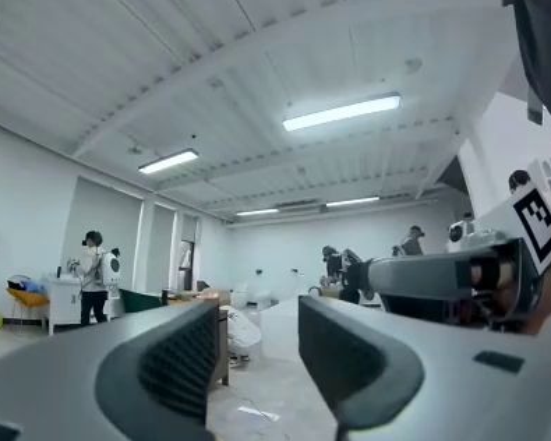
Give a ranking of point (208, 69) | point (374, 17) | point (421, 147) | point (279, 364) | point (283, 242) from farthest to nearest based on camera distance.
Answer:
point (283, 242) > point (421, 147) > point (279, 364) > point (208, 69) > point (374, 17)

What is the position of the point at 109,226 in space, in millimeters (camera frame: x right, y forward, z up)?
(-3116, 3327, -184)

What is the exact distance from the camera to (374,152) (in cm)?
322.7

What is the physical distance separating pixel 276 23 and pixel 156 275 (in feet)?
15.863

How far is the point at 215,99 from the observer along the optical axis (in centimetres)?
199.5

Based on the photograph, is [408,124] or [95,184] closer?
[408,124]

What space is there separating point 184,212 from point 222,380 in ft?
13.367

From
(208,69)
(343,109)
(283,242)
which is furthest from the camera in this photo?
(283,242)

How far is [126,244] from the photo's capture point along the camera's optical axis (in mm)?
3635

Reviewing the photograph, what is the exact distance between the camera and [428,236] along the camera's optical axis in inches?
180.94

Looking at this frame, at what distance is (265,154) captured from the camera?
3.226 meters

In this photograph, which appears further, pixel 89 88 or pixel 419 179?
pixel 419 179

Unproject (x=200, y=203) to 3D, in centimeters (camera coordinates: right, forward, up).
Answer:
(-196.1, 526.7, 43.8)

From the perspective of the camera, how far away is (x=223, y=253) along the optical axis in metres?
5.803

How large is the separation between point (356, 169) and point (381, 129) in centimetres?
128.1

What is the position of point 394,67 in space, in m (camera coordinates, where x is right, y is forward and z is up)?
(1.176, 1.596, 1.433)

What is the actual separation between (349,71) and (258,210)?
3923 millimetres

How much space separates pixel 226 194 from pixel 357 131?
332.2cm

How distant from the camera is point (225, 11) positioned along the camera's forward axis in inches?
42.57

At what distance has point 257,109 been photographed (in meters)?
2.203

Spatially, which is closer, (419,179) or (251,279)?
(419,179)

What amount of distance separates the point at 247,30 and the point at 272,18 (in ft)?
0.715

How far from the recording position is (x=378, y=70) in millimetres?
1645
